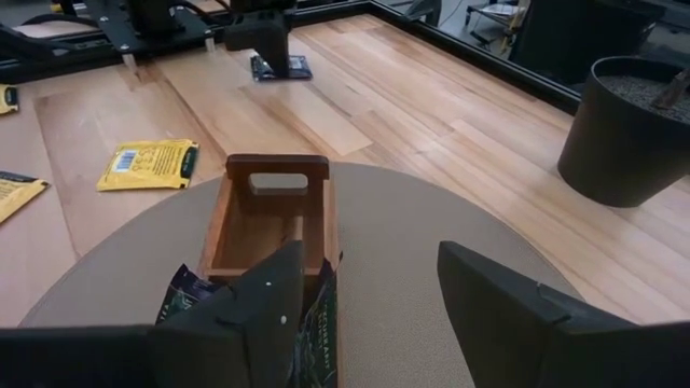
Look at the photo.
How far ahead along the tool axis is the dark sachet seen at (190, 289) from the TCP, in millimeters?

49 millimeters

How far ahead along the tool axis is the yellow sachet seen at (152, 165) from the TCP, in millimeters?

206 millimeters

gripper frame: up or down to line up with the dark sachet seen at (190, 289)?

down

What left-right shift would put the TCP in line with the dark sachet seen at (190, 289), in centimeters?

left by 8.5 centimeters

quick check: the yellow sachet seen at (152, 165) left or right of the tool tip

left

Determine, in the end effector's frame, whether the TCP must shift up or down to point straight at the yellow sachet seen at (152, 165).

down

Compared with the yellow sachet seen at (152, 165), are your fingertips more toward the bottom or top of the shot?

bottom

